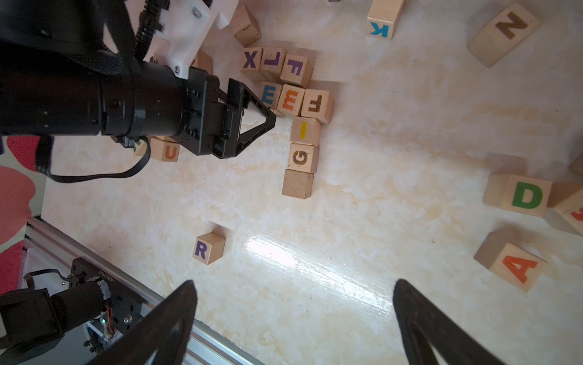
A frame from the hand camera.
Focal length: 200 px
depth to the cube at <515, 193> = 6.9 inches.
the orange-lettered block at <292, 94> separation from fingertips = 8.1 inches.
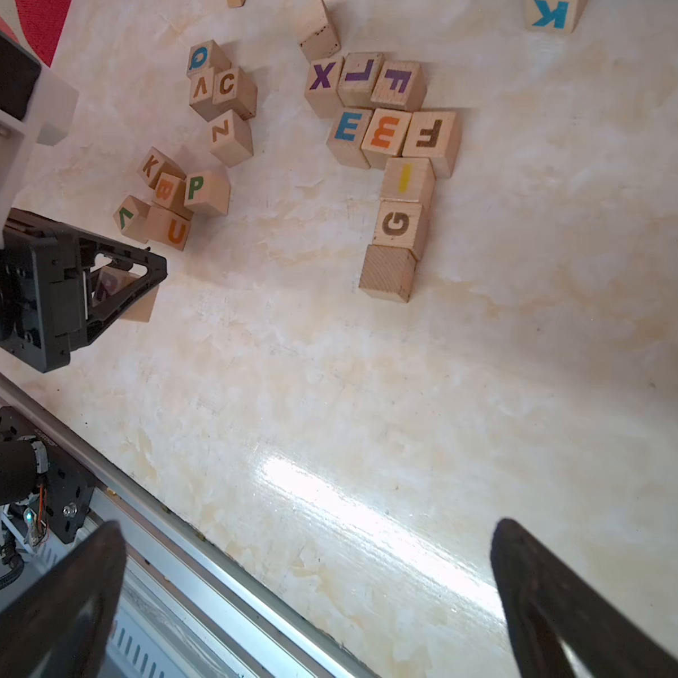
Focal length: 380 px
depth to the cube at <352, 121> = 11.3 inches.
